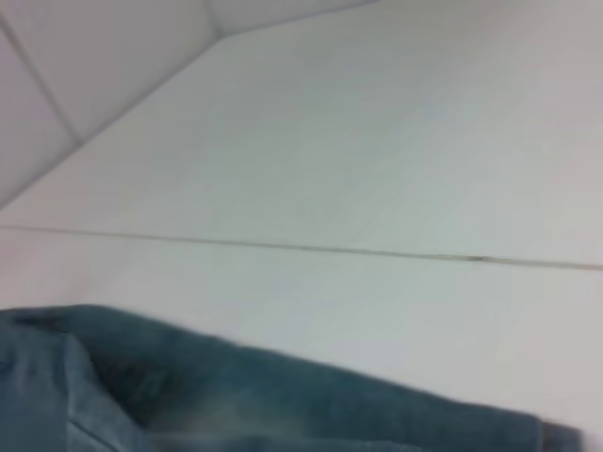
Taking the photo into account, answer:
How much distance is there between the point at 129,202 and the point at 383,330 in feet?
1.399

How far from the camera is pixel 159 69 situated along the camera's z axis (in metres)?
1.035

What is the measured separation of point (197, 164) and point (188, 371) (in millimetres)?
365

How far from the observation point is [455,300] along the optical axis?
1.190ft

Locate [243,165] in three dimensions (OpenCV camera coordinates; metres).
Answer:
(-0.073, -0.072, 0.655)

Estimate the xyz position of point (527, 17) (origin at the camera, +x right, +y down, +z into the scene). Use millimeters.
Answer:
(264, -253, 693)

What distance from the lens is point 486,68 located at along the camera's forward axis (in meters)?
0.622

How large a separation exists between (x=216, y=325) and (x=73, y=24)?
2.154 feet

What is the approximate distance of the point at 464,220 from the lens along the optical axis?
425mm

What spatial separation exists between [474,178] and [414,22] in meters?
0.453

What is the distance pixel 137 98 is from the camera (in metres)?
0.999

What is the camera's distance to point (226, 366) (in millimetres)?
386

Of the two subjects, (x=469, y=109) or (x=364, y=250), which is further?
(x=469, y=109)

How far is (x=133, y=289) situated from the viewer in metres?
0.523

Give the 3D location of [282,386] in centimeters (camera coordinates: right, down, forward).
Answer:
(-1.5, 9.8, 35.2)

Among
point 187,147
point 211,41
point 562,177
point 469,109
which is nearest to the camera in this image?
point 562,177

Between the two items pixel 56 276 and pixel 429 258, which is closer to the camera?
pixel 429 258

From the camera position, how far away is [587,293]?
33.1 cm

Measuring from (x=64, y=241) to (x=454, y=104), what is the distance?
46.2cm

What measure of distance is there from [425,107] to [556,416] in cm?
38.8

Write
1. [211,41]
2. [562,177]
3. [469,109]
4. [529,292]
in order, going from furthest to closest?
[211,41]
[469,109]
[562,177]
[529,292]

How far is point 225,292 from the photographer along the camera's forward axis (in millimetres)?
465

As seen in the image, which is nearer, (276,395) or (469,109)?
(276,395)
